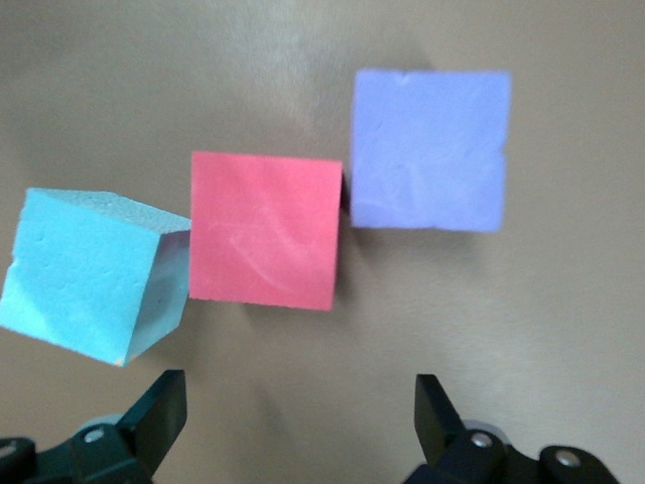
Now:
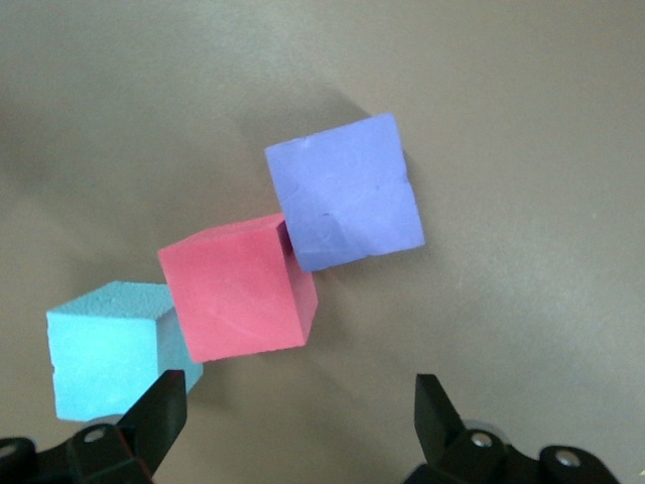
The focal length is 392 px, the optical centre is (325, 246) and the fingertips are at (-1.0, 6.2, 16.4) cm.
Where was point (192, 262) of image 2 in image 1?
[230, 177]
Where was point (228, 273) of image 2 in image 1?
[267, 202]
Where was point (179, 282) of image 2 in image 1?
[206, 196]
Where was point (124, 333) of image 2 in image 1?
[117, 239]
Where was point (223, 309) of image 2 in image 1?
[247, 241]
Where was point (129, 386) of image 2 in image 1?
[101, 306]
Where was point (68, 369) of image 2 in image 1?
[30, 265]
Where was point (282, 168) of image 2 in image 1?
[369, 100]
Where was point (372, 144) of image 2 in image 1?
[476, 103]
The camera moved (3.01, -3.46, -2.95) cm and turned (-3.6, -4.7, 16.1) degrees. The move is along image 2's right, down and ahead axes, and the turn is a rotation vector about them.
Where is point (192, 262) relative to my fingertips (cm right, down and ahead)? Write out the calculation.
Match in image 1: (230, 177)
Lens distortion: small
Without the rotation = (230, 177) rotated by (3.6, 4.7, -16.1) degrees = (244, 178)
Disparity in y = 178 - 262 = -84 px
Pixels from centre = 178 - 246 = -68 px
Depth = (focal length * move down - pixels from centre * move ahead) / disparity = (392 * (-3.46) - (-68) * (-2.95)) / (-84) = (-1356.32 - 200.6) / (-84) = -1556.92 / (-84) = 18.5 cm
Right of the camera = (x - centre x) * depth / focal length = (192 - 325) * 18.5 / 392 = -6.3 cm
Down from the camera = (y - centre y) * depth / focal length = (262 - 246) * 18.5 / 392 = 0.8 cm
Offset = (right, down, depth) - fingertips = (-6.3, 0.8, 18.5) - (-1.0, 6.2, 16.4) = (-5.3, -5.4, 2.1) cm
Would the fingertips close on that exact spot? no
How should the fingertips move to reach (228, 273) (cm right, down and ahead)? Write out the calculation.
Match in image 1: (267, 202)
Lens distortion: small
Without the rotation = (267, 202) rotated by (3.6, 4.7, -16.1) degrees = (286, 191)
Disparity in y = 191 - 273 = -82 px
Pixels from centre = 191 - 246 = -55 px
Depth = (focal length * move down - pixels from centre * move ahead) / disparity = (392 * (-3.46) - (-55) * (-2.95)) / (-82) = (-1356.32 - 162.25) / (-82) = -1518.57 / (-82) = 18.5 cm
Right of the camera = (x - centre x) * depth / focal length = (228 - 325) * 18.5 / 392 = -4.6 cm
Down from the camera = (y - centre y) * depth / focal length = (273 - 246) * 18.5 / 392 = 1.3 cm
Offset = (right, down, depth) - fingertips = (-4.6, 1.3, 18.5) - (-1.0, 6.2, 16.4) = (-3.6, -4.9, 2.1) cm
Would the fingertips close on that exact spot? no
